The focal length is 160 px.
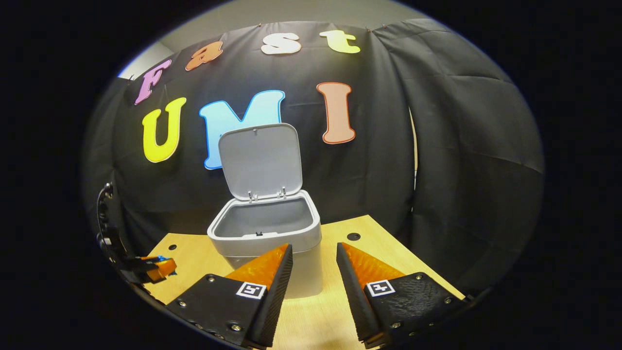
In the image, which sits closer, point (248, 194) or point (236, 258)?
point (236, 258)

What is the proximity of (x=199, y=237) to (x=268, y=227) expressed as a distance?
49.6 centimetres

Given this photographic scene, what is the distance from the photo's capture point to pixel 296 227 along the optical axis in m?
0.423

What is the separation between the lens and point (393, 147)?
590mm

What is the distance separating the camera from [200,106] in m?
0.435

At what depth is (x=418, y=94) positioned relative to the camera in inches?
17.07

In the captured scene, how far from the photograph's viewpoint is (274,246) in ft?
0.702

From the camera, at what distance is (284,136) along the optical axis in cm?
32.9

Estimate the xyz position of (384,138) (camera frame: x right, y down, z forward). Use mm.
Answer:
(310, -197, 594)

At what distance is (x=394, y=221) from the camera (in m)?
0.683

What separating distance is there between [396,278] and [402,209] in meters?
0.714

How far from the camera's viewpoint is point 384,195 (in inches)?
26.10

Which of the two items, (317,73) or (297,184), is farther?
(317,73)

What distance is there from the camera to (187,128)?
0.444 meters

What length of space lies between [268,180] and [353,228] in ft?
1.467

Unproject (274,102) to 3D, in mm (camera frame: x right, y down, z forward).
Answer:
(-135, -317, 489)

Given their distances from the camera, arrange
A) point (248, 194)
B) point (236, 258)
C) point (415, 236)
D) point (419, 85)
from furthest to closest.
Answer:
point (415, 236) > point (419, 85) > point (248, 194) > point (236, 258)

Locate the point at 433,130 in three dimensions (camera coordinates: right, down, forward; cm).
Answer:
(46.6, -21.5, 43.5)

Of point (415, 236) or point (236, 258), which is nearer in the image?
point (236, 258)

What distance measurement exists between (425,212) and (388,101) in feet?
1.867

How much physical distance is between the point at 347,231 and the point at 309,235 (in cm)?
44.2

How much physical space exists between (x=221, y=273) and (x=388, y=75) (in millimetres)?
1138

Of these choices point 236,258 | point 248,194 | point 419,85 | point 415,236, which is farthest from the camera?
point 415,236
